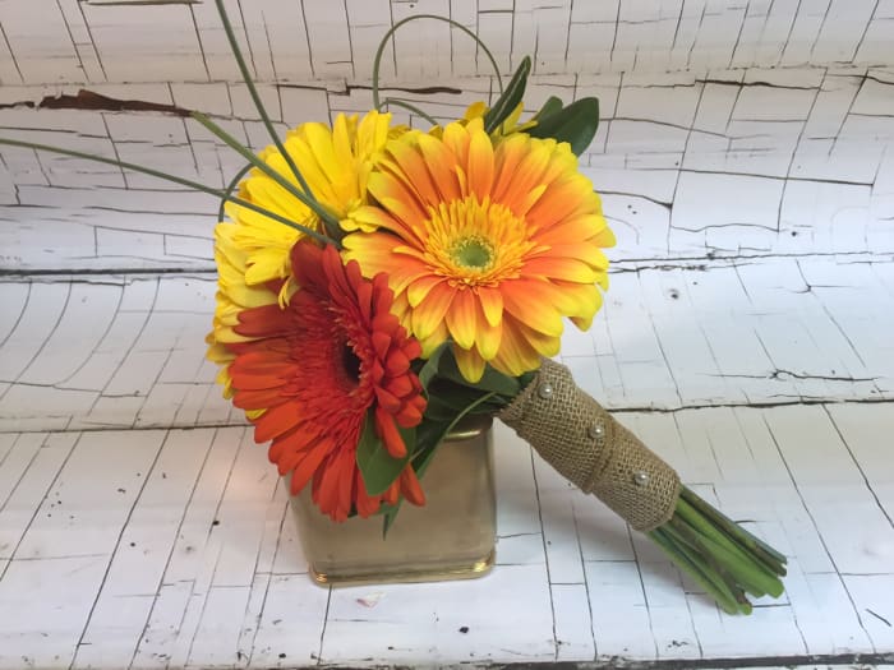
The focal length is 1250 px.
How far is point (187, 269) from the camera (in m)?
0.788
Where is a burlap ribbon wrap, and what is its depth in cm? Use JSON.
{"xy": [593, 448], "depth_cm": 52.8}
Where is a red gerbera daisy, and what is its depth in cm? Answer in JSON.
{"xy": [330, 379], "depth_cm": 46.7}
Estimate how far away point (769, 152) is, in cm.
74.5
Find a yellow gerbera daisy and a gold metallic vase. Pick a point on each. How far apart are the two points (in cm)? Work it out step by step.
Yellow gerbera daisy: at (484, 244), depth ~ 45.6 cm
Gold metallic vase: at (414, 527), depth ~ 54.2 cm
Offset in the image plane ~ 12.0 cm
Depth offset = 54.2 - 45.6 = 8.6 cm
Straight-line distance = sqrt(offset in the image plane**2 + depth offset**2) = sqrt(12.0**2 + 8.6**2) = 14.8 cm
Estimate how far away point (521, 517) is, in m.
0.603
